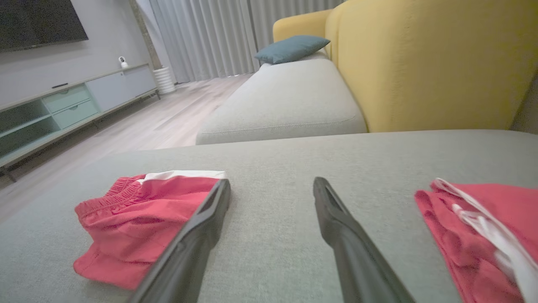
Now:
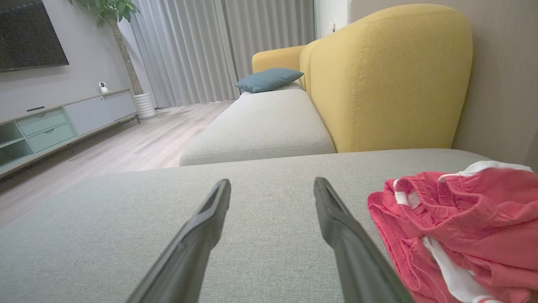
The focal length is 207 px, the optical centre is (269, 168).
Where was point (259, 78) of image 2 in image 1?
[281, 48]
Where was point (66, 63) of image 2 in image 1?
[86, 38]
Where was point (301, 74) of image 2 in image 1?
[328, 41]
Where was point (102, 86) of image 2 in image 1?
[122, 61]
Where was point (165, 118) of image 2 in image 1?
[185, 93]
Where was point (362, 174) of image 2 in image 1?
[407, 161]
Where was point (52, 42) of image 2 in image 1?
[70, 16]
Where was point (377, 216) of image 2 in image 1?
[433, 220]
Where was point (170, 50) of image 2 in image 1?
[188, 20]
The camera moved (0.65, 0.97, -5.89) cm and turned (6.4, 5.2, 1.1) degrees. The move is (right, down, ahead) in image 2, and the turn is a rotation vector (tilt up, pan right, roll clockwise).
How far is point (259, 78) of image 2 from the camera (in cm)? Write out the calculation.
Match in image 1: (281, 48)
Lens distortion: small
Without the rotation = (281, 48) rotated by (-6.4, -5.2, -1.1) degrees = (260, 77)
Disparity in x = 260 - 259 = 1 px, too small to triangulate
Estimated depth ≈ 173.6 cm
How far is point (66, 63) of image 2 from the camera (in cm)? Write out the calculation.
Match in image 1: (86, 38)
Lens distortion: too large to triangulate
Estimated depth ≈ 222.1 cm
